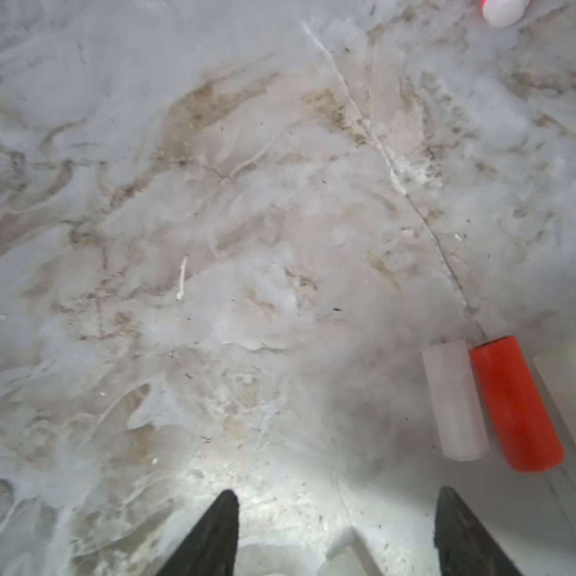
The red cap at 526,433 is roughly 16 mm across.
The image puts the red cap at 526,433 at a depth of 108 mm.
